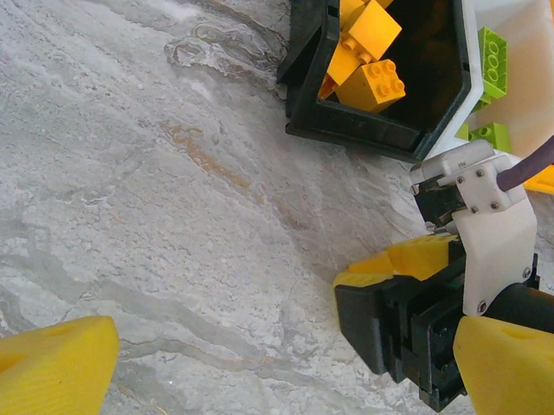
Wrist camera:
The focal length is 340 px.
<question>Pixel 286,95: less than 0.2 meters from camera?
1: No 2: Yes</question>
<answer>1: No</answer>
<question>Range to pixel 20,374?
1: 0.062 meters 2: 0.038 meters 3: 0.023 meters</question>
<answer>1: 0.062 meters</answer>
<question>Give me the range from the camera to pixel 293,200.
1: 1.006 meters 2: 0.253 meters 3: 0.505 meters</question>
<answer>2: 0.253 meters</answer>
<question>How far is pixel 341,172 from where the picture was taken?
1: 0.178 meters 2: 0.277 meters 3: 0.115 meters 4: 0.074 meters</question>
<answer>2: 0.277 meters</answer>
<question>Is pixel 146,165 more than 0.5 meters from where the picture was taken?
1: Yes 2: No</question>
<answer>2: No</answer>
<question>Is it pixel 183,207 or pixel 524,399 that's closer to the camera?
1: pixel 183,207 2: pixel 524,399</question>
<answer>2: pixel 524,399</answer>
